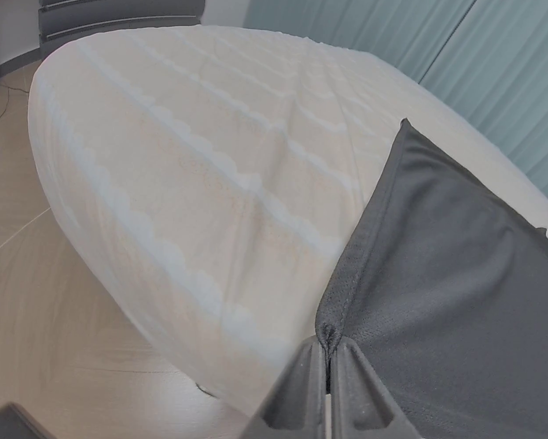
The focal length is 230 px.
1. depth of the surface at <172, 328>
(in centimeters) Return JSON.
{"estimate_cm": 15}
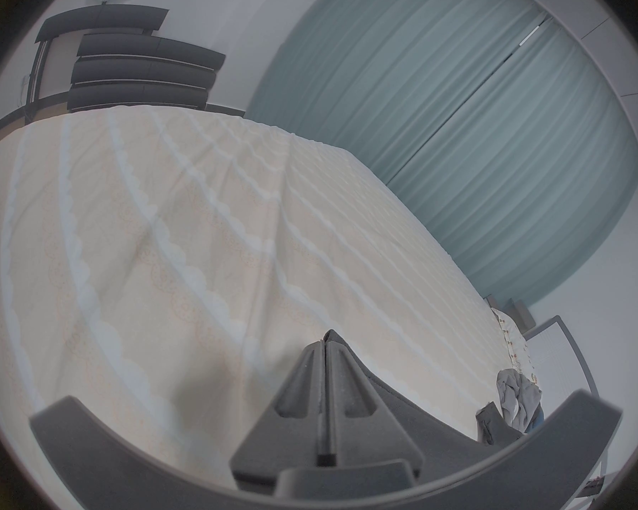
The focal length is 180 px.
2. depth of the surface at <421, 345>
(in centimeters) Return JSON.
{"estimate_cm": 26}
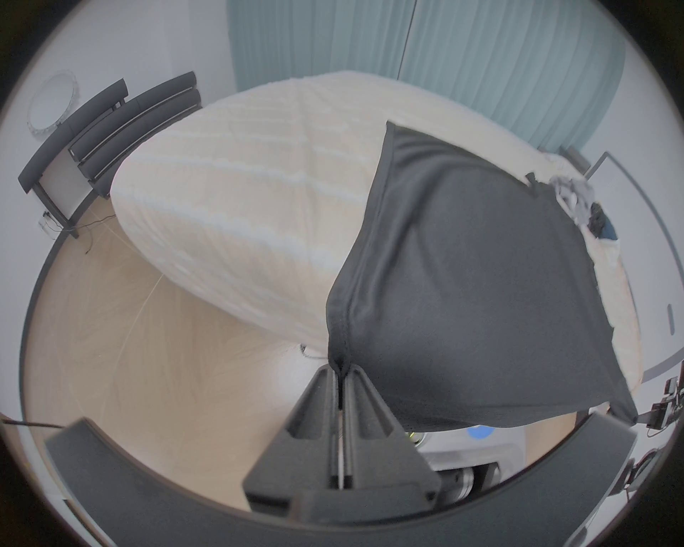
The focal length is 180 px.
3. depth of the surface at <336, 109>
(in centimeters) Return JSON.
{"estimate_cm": 31}
